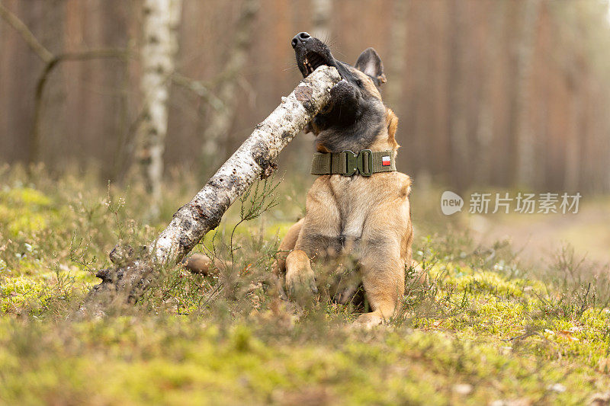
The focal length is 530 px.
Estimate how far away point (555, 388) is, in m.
2.611
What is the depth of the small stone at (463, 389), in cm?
227.3
